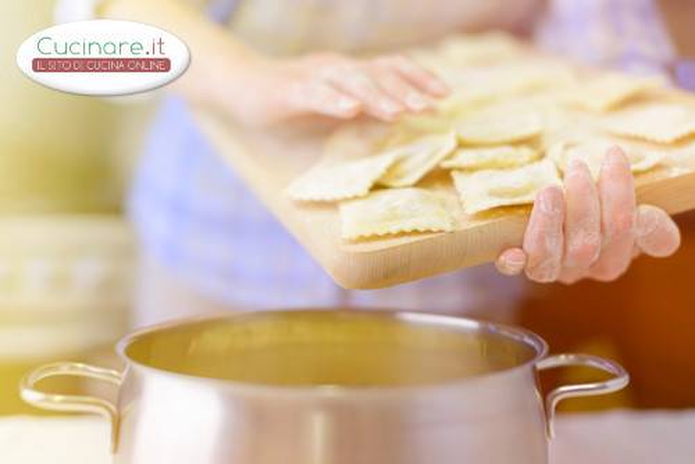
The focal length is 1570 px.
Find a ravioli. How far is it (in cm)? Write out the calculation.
Position in the image: (395, 213)
Endpoints: (341, 217), (446, 210)
Size in pixels = sqrt((446 - 341)**2 + (217 - 210)**2) = 105 px
Real size ~ 6.2 cm
Distance = focal length * real size / size in pixels = 1570 * 6.2 / 105 = 92.7 cm
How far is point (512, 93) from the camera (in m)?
1.182
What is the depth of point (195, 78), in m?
1.152
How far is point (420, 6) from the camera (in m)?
1.344
